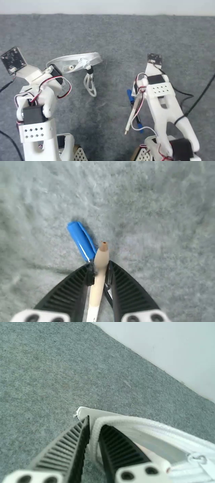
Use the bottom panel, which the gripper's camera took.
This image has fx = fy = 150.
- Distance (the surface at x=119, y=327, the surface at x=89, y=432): 38.0 centimetres
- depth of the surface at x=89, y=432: 13.5 centimetres
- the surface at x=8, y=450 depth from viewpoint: 22.3 centimetres
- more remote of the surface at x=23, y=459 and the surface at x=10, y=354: the surface at x=10, y=354
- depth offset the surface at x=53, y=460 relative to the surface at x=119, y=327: -34.5 centimetres
